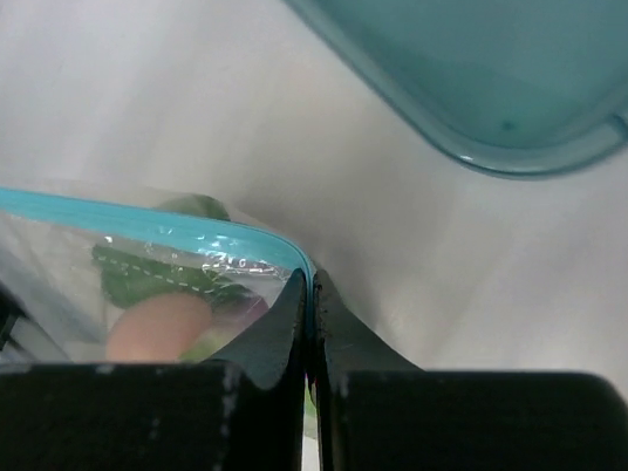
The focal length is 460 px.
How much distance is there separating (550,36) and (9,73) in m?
0.533

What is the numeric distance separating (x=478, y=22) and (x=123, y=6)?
34.2 cm

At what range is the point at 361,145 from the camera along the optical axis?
370 millimetres

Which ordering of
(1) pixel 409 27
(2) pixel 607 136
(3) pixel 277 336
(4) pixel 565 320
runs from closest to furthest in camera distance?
(3) pixel 277 336 < (2) pixel 607 136 < (4) pixel 565 320 < (1) pixel 409 27

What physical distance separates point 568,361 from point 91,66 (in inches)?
19.72

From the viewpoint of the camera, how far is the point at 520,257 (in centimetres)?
32.3

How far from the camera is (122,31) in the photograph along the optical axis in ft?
1.506

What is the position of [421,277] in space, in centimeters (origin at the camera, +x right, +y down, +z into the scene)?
(8.0, 3.1, 34.3)

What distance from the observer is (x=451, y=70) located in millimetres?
353

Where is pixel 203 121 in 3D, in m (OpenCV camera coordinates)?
(-0.101, -0.103, 0.418)

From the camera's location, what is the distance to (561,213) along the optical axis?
318 mm

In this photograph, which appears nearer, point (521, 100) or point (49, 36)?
point (521, 100)

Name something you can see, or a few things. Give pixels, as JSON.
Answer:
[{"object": "zipper", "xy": [107, 216]}]

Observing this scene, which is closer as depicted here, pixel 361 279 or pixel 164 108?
pixel 361 279

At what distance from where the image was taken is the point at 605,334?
0.986 feet

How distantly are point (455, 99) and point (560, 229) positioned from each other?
0.122 m

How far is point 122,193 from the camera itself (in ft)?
1.433

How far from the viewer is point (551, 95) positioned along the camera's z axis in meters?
0.329
